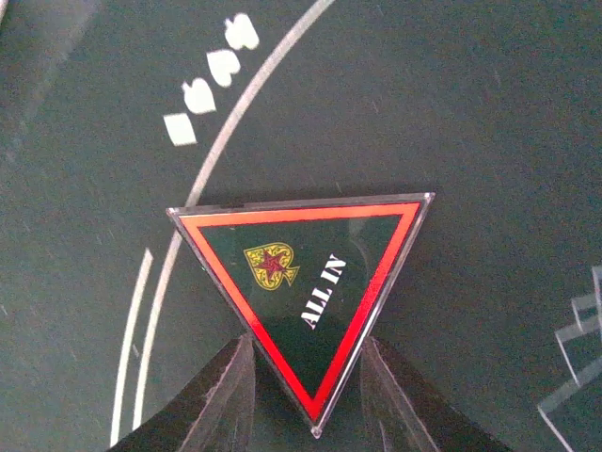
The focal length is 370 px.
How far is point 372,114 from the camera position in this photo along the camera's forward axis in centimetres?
10.4

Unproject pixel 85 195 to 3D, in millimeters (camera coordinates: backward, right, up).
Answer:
(-102, -59, 9)

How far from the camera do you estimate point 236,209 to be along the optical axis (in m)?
0.094

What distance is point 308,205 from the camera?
9.4 centimetres

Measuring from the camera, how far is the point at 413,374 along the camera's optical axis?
0.068 metres

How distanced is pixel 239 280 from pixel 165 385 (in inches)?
1.48

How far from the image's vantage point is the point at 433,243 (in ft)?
0.338

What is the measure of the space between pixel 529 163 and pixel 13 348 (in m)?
0.153

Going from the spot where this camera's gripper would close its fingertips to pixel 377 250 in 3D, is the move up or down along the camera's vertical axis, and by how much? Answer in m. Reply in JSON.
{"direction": "up", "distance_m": 0.027}

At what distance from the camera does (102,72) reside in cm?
10.3

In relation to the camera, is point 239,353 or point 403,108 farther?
point 403,108

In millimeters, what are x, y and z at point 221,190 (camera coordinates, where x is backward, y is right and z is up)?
(-102, -21, 10)

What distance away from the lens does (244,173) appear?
103 millimetres

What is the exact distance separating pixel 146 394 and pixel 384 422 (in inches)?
2.53

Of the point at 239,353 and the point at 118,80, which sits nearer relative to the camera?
the point at 239,353

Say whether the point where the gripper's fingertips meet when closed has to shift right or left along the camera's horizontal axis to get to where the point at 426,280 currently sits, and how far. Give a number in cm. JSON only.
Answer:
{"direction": "right", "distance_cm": 3.3}

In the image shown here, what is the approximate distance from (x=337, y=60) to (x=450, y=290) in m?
0.072

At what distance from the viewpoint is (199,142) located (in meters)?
0.103

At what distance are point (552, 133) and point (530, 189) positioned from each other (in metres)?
0.018

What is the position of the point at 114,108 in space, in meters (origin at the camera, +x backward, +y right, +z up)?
(-0.103, -0.052, 0.033)

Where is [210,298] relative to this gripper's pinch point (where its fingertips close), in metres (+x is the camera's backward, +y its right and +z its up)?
(-0.006, -0.027, 0.014)

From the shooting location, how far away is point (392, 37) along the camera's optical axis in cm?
10.5

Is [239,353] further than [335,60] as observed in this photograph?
No

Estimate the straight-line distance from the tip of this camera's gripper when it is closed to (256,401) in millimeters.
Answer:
21

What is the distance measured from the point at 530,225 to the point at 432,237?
2.9cm
